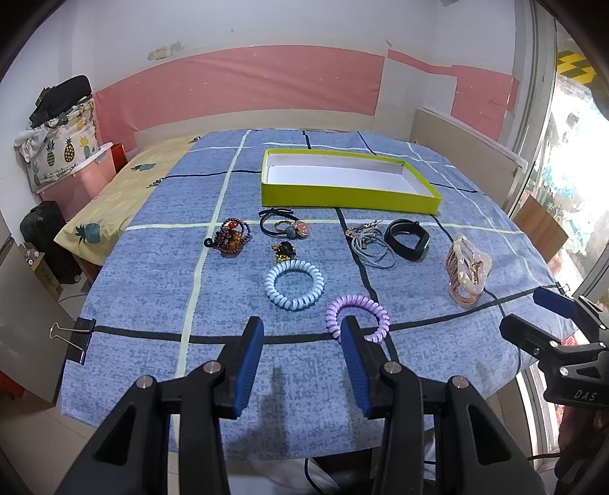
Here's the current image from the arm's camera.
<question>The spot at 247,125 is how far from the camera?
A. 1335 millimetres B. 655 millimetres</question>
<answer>A.</answer>
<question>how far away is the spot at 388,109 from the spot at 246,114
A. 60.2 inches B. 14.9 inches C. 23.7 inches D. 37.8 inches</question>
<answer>D.</answer>
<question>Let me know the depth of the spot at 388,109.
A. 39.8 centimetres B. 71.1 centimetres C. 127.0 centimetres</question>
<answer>C.</answer>
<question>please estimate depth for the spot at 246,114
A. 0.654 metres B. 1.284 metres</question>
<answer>B.</answer>
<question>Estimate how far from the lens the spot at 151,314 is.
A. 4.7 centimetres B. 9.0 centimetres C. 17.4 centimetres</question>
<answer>C.</answer>
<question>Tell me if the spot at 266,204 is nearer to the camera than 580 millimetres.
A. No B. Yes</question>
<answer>B.</answer>
